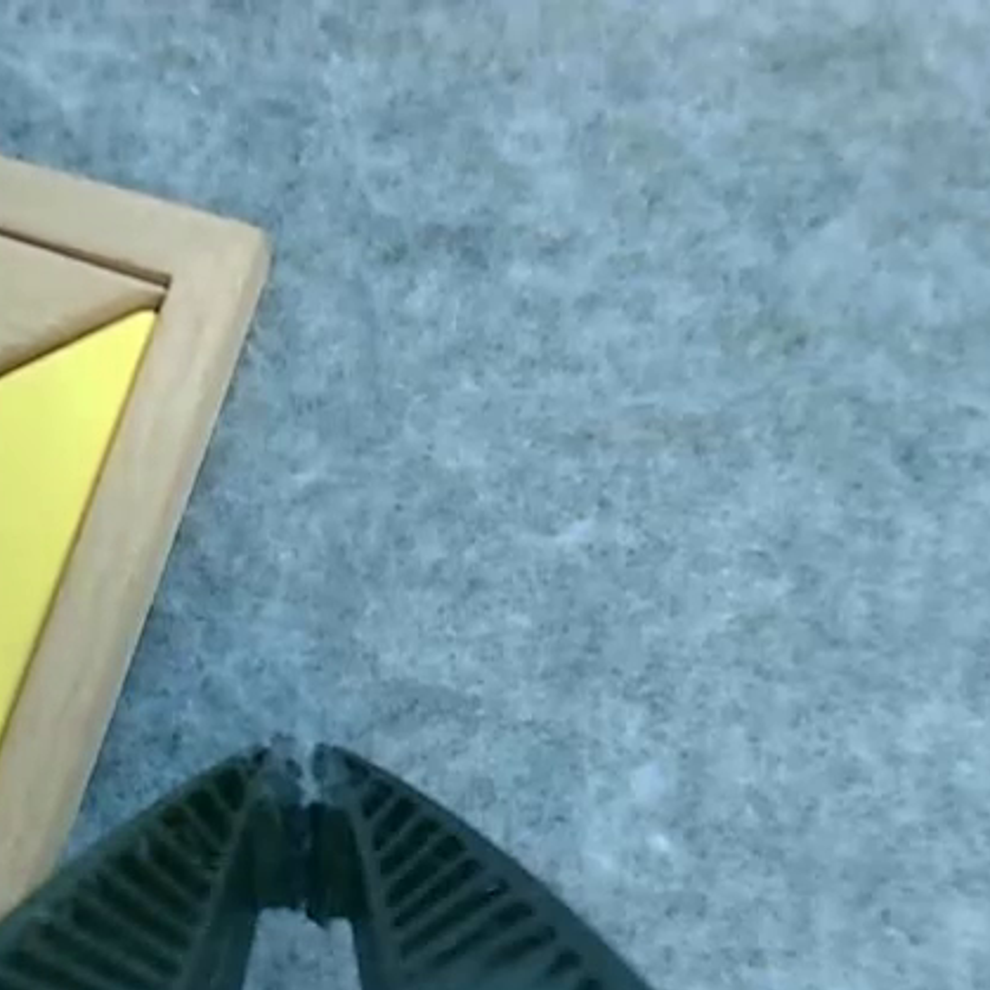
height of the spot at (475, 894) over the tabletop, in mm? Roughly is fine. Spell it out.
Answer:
thirty-six millimetres
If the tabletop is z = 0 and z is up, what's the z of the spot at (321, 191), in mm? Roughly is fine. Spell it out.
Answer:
zero millimetres
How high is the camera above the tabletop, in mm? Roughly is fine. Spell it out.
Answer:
one hundred thirty-nine millimetres
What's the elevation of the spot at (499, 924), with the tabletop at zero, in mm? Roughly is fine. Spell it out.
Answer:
forty millimetres
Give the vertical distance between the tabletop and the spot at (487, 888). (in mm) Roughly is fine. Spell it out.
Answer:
thirty-five millimetres
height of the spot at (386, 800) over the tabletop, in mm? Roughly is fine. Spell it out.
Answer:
twenty-two millimetres
